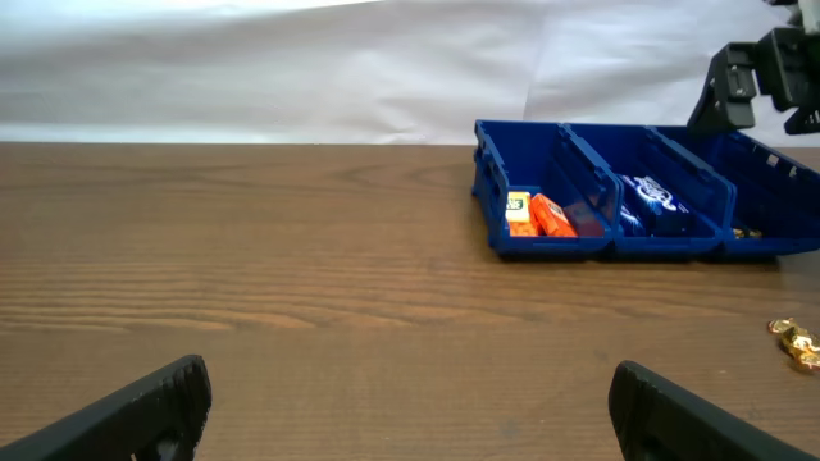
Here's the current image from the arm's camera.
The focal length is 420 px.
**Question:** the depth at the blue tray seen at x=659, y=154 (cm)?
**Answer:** Maybe 43.7 centimeters.

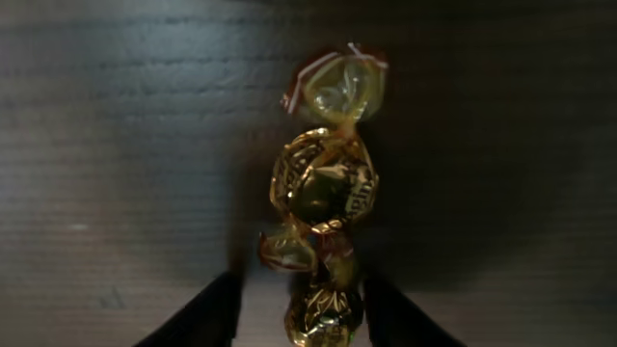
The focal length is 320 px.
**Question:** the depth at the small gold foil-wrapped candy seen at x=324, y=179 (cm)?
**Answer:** Maybe 6.7 centimeters.

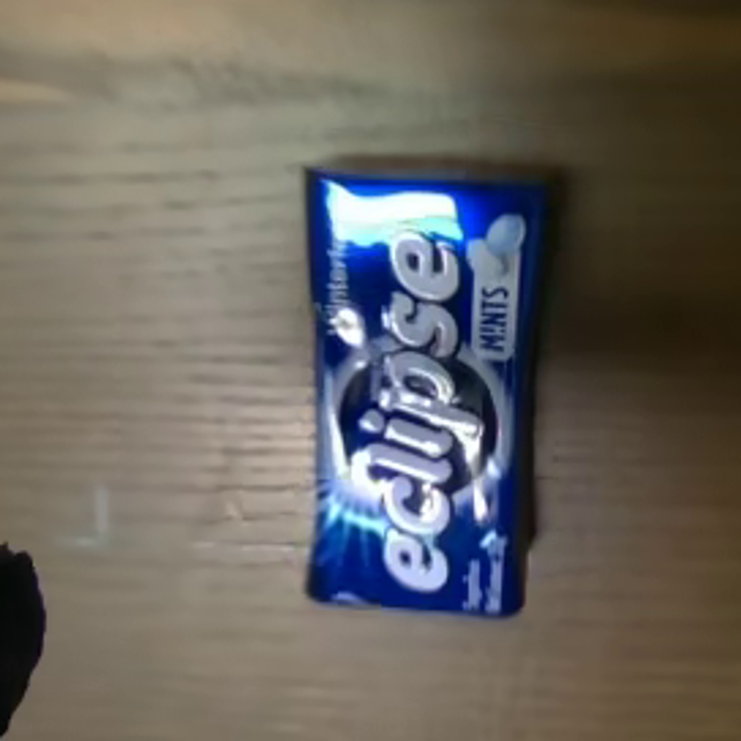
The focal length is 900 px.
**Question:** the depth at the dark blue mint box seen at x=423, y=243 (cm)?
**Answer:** Maybe 14.1 centimeters.

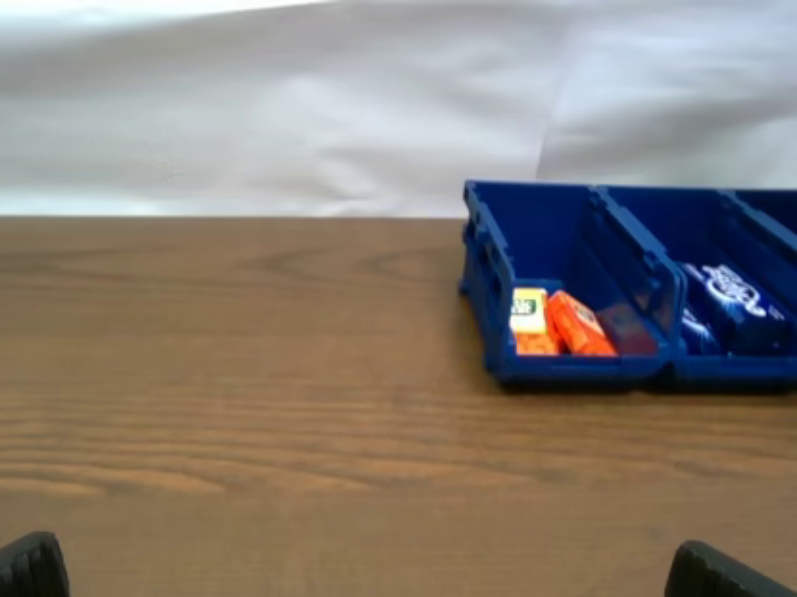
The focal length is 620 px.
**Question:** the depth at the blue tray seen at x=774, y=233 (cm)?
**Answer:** Maybe 40.5 centimeters.

